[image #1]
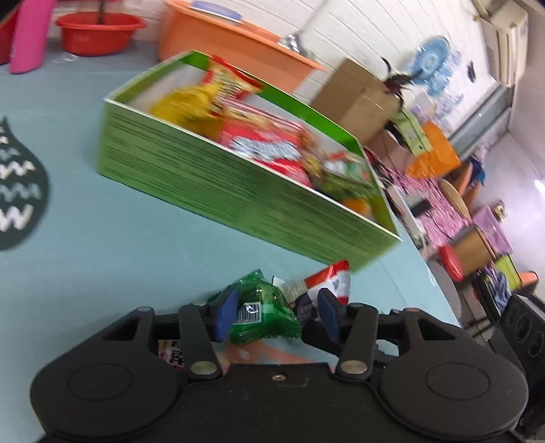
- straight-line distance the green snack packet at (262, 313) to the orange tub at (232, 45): 14.2 inches
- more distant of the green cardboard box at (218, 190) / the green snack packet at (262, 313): the green cardboard box
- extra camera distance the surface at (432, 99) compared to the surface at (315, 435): 41.0 inches
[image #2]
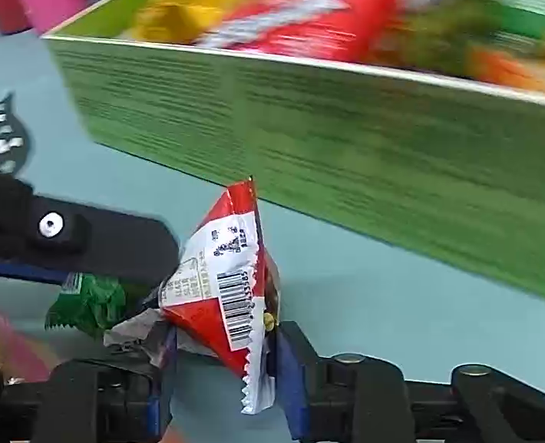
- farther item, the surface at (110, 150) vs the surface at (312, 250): the surface at (110, 150)
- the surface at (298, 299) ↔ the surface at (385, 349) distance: 1.4 inches
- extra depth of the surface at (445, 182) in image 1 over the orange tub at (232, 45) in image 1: 53.3 inches
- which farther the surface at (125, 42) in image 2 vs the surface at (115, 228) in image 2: the surface at (125, 42) in image 2
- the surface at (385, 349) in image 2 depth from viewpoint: 6.6 inches
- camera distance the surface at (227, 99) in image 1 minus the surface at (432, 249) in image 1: -22.3 inches
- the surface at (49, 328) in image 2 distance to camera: 8.1 inches
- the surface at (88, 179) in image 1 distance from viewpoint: 6.2 inches
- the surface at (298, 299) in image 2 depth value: 7.5 inches
